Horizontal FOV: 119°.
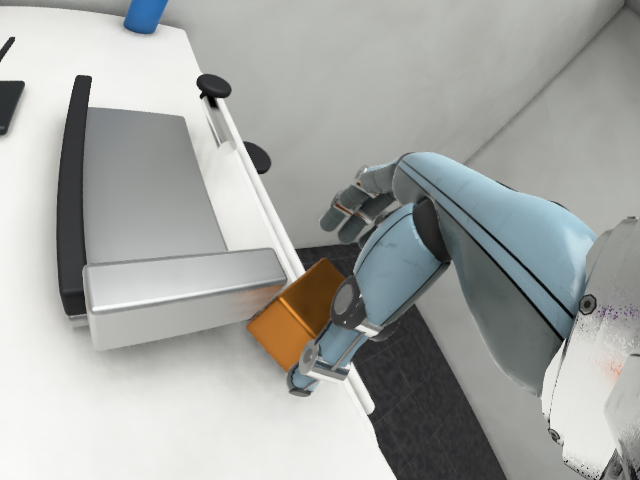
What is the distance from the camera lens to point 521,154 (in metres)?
1.47

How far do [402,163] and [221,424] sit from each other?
6.88 inches

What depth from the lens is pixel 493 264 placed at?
0.206ft

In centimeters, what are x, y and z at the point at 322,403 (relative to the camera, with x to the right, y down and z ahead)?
(0.2, 11.7, 19.9)

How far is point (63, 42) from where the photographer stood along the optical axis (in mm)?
239

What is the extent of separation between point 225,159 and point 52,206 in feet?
0.58

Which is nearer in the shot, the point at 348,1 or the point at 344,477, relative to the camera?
the point at 344,477

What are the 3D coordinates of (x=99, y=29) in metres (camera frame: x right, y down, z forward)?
(-0.330, -0.315, 0.298)

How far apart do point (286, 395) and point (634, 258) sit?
20.1 cm

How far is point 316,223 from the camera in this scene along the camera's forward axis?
1.52 m

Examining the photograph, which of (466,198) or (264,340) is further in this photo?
(264,340)

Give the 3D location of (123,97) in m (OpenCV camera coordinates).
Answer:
(-0.209, -0.152, 0.256)

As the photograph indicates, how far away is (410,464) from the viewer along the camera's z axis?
47.44 inches

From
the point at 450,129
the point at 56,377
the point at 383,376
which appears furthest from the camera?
the point at 383,376

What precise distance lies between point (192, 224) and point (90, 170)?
3.57 inches

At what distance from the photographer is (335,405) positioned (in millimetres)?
204

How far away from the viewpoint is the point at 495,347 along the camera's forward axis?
0.06m

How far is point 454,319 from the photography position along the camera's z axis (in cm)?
184.1

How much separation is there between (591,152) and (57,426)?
6.646 feet

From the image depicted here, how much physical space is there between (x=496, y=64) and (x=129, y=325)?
1.41 metres

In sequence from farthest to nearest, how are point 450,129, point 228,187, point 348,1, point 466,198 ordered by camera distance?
point 450,129, point 348,1, point 228,187, point 466,198

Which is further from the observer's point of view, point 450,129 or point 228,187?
point 450,129

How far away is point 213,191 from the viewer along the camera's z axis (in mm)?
261
